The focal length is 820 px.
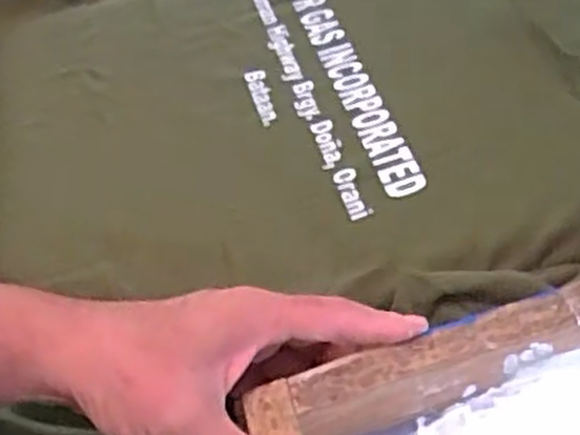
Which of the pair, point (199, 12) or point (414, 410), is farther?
point (199, 12)

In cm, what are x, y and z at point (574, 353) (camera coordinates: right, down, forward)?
(16.0, 7.7, 45.0)

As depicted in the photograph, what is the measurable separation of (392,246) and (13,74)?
362 mm

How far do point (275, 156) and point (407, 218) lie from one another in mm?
113

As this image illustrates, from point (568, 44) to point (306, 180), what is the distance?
0.792 ft

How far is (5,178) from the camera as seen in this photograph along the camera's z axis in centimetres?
61.8

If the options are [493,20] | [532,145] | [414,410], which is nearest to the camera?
[414,410]

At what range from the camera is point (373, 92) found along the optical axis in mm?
614

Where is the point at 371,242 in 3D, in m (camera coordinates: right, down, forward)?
(0.054, 0.016, 0.532)

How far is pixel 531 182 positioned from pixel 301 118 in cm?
18.0

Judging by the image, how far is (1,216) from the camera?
0.60m

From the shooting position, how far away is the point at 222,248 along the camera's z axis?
21.35 inches

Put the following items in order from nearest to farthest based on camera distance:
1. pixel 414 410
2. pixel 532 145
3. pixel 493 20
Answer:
pixel 414 410 → pixel 532 145 → pixel 493 20

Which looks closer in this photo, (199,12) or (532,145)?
(532,145)

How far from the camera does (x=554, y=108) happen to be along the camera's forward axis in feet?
1.88

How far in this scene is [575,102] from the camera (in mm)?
570

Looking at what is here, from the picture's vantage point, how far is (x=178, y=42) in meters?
0.69

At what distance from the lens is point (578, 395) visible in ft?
1.46

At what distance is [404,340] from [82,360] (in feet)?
0.52

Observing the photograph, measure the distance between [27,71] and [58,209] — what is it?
6.59 inches

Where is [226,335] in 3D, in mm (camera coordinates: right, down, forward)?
(-29, 56, 408)

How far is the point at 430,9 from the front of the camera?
2.194ft
